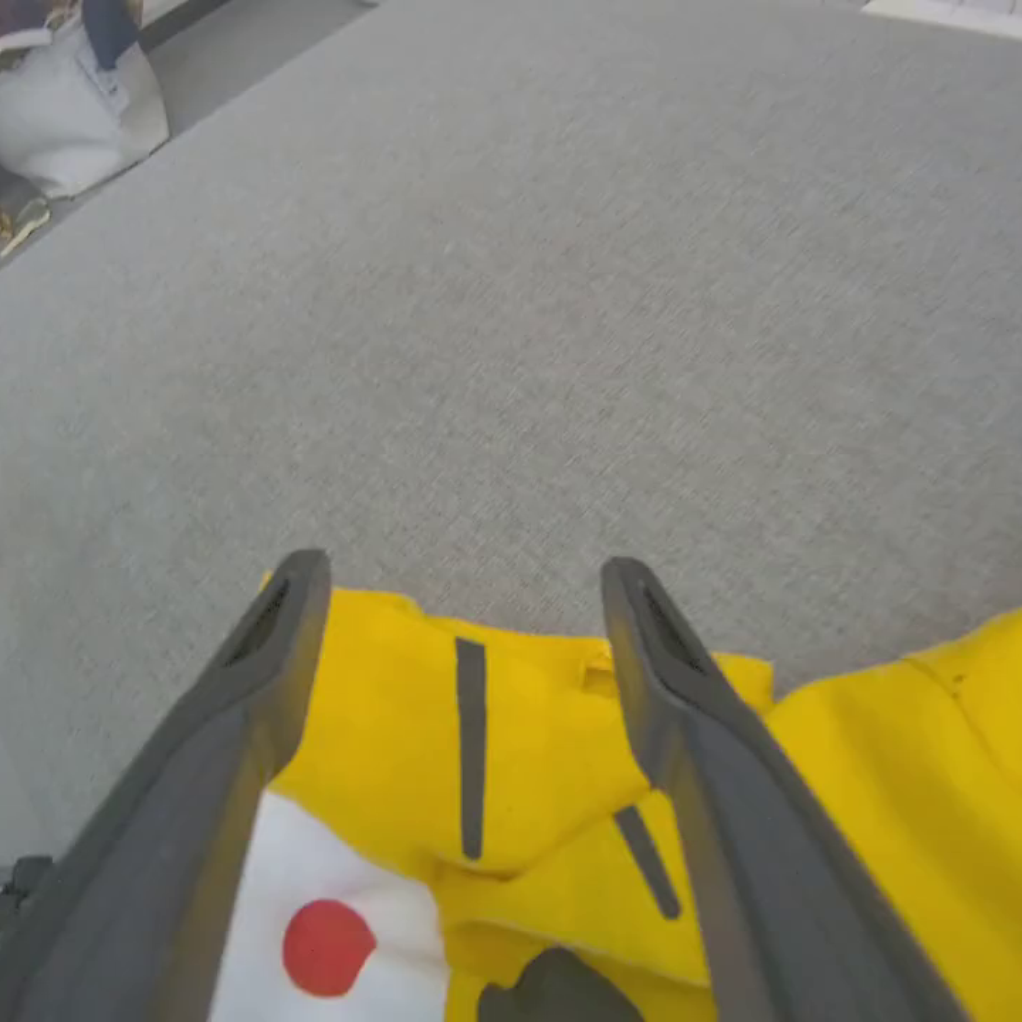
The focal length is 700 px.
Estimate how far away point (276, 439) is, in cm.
25.5
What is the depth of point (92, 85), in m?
1.207
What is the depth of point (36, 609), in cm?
26.0
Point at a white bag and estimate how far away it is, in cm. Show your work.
Position in the image: (70, 118)
Edge pixels: (1, 164), (147, 60)
Size in the image = sqrt((147 - 1)^2 + (164 - 60)^2) = 179 px
Physical size ≈ 33.6 cm
Depth = focal length * physical size / size in the image = 700 * 33.6 / 179 = 131.4 cm
